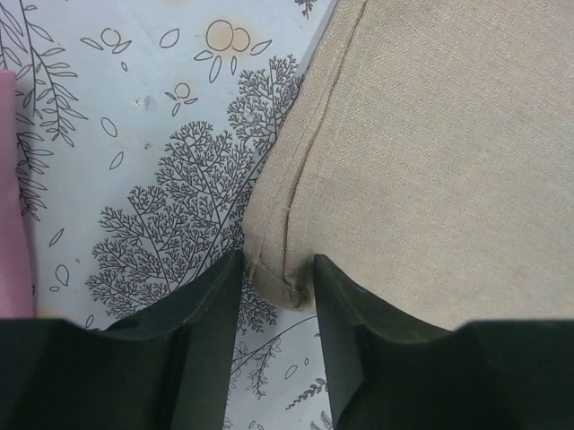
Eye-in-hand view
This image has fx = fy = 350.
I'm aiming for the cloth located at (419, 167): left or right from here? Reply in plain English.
Right!
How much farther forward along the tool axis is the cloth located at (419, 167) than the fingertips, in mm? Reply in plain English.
Around 41 mm forward.
